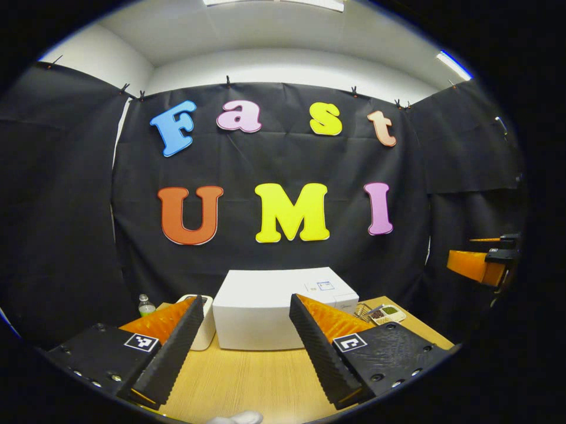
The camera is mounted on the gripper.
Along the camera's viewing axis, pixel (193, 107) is 746 millimeters out.
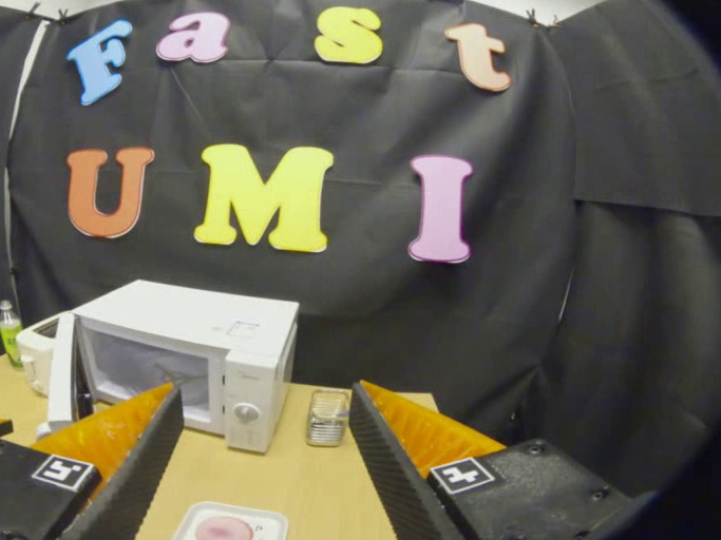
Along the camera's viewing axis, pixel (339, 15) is 735 millimeters out.
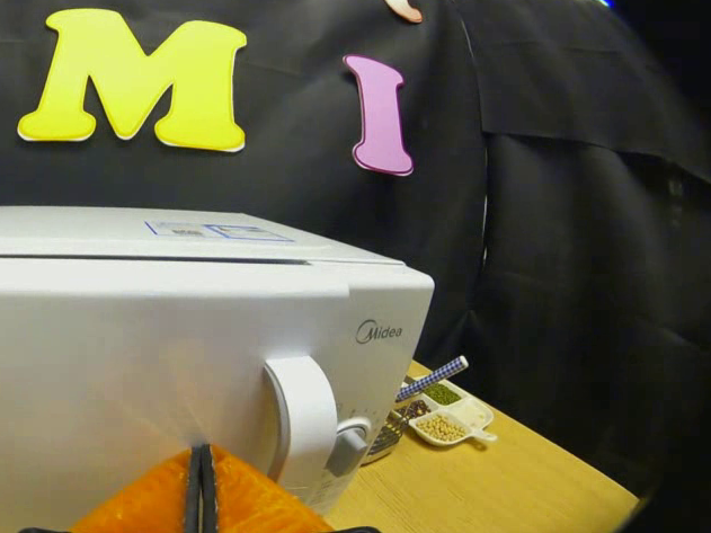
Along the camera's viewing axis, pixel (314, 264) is 161 millimeters out.
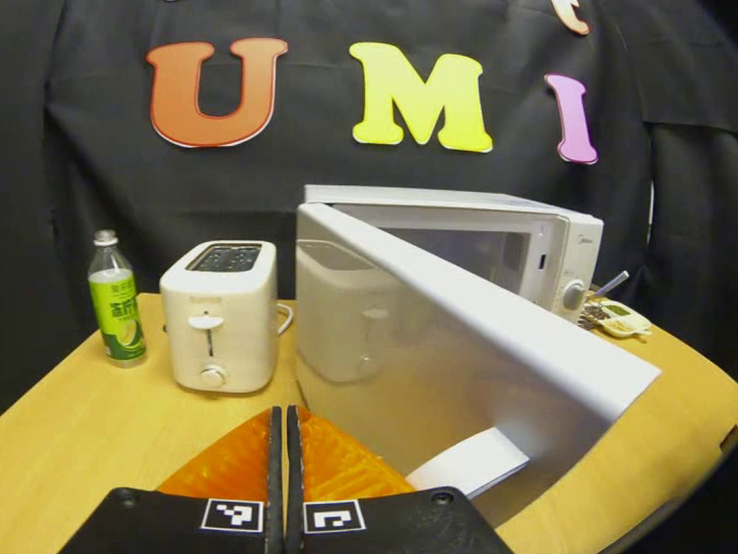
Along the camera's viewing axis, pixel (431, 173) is 758 millimeters out.
